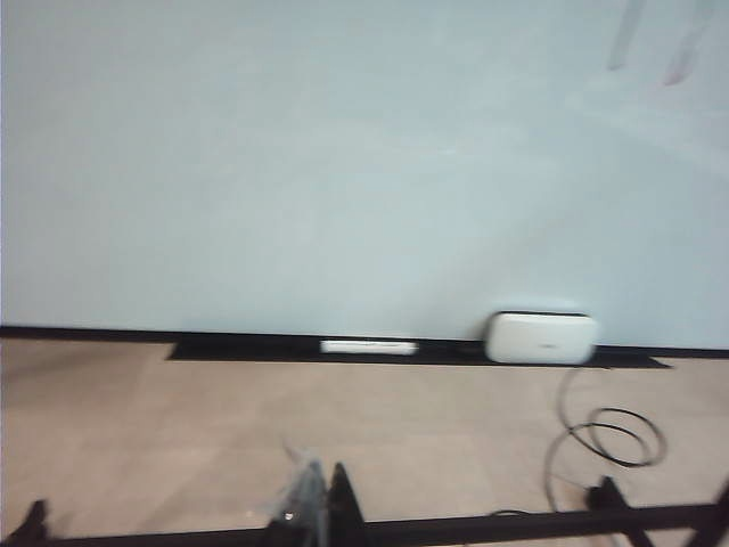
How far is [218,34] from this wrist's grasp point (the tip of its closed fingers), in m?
0.43

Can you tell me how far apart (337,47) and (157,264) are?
0.28 meters

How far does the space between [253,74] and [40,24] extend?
169 mm

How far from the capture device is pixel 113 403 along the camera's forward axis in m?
1.40

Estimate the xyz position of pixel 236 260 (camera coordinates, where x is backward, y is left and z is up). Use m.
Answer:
(-0.538, 0.144, 0.015)

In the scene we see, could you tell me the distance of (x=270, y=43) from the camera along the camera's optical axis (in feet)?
1.46

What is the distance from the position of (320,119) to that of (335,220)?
0.337ft

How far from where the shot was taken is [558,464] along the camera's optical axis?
1398 mm

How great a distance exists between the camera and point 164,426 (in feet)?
4.44

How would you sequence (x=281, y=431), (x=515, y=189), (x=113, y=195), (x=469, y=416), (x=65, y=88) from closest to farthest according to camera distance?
(x=65, y=88), (x=113, y=195), (x=515, y=189), (x=281, y=431), (x=469, y=416)

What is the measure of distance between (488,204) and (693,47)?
23.7 centimetres

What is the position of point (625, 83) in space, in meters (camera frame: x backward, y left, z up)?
(-0.501, -0.242, 0.184)

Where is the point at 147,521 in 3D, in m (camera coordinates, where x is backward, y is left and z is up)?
(-1.116, 0.487, -0.529)

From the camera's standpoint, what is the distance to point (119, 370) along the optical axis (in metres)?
1.52

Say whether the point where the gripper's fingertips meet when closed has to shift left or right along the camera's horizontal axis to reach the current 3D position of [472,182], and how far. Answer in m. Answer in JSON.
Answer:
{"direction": "right", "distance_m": 0.110}

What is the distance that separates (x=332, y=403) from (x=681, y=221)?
1.11 meters

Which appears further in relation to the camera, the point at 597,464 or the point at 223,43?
the point at 597,464

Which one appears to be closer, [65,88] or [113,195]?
[65,88]

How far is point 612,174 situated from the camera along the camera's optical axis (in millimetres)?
547

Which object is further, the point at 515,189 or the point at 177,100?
the point at 515,189

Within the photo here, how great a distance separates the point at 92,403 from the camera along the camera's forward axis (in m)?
1.39

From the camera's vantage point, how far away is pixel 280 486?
123.4 cm

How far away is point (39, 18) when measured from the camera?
0.41 meters

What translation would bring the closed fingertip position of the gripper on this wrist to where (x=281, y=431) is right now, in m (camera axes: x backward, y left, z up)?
(-1.290, 0.238, -0.381)

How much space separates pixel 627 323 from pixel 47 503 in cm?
121.1

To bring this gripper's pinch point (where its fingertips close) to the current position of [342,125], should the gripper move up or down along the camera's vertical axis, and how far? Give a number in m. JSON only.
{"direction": "up", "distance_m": 0.178}

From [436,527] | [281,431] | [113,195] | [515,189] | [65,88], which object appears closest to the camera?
[65,88]
